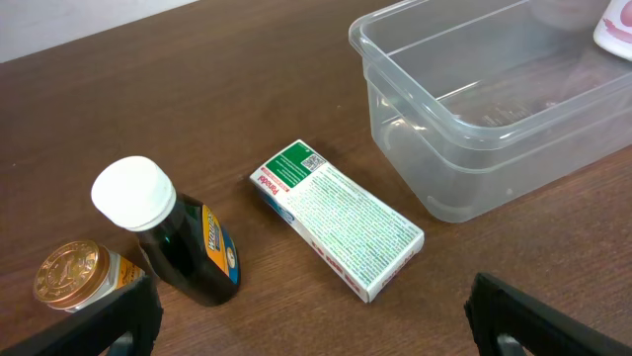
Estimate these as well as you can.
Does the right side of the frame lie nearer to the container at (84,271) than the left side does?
no
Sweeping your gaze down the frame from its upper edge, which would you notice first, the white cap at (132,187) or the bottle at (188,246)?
the white cap
